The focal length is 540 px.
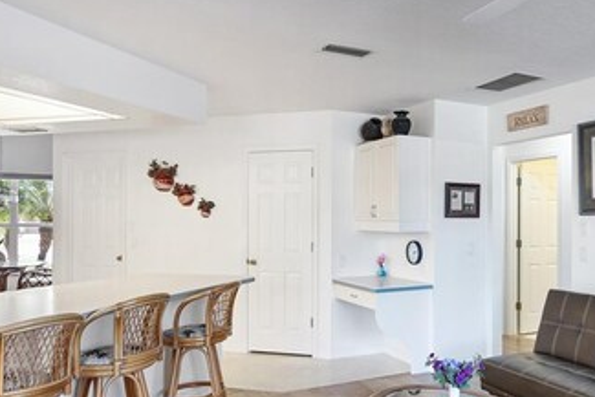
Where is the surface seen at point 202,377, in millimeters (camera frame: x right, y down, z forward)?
(-700, 1384, 4260)

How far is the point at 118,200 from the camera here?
6189 mm

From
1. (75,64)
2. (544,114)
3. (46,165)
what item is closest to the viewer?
(75,64)

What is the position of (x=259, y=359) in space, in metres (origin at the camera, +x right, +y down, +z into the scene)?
(-0.35, 1.59, 5.36)

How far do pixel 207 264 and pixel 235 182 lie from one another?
910 millimetres

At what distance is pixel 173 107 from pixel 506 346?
13.4 ft

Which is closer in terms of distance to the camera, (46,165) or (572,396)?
(572,396)

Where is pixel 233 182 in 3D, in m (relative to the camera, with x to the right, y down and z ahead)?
(-0.62, -0.16, 5.82)

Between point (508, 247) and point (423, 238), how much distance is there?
171 cm

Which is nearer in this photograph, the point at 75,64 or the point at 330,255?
the point at 75,64

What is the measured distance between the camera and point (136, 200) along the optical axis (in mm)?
6110

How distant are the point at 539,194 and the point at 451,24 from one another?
12.5 feet

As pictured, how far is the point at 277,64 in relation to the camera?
3.94 m

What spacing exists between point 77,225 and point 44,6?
363 cm

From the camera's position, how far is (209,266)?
586cm

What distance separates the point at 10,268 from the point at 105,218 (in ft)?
7.07

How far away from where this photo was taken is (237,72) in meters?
4.20

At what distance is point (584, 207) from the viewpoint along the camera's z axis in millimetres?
3814

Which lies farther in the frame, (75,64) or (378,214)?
(378,214)

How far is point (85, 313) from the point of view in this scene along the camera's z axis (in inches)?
114

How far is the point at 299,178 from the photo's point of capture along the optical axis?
18.2ft

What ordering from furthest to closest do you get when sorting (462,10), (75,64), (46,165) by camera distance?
(46,165), (75,64), (462,10)

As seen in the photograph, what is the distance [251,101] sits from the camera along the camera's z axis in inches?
203
